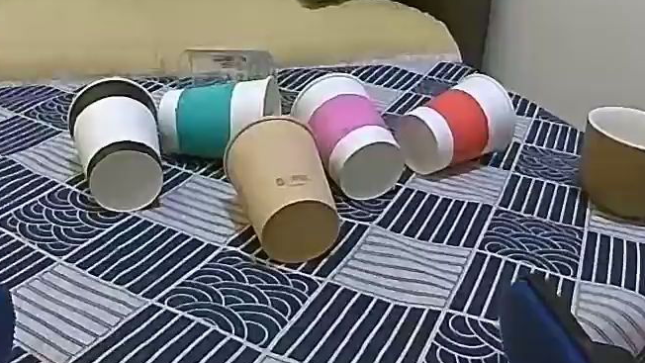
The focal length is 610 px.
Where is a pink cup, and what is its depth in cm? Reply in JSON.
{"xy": [346, 133], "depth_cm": 45.6}
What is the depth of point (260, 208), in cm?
37.6
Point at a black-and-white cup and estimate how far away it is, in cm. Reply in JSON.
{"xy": [114, 145], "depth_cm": 41.4}
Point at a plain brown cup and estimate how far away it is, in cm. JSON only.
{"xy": [282, 189], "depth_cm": 37.3}
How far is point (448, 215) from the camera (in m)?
0.443
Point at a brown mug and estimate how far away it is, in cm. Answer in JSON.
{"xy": [638, 165], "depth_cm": 40.5}
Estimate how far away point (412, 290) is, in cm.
35.6
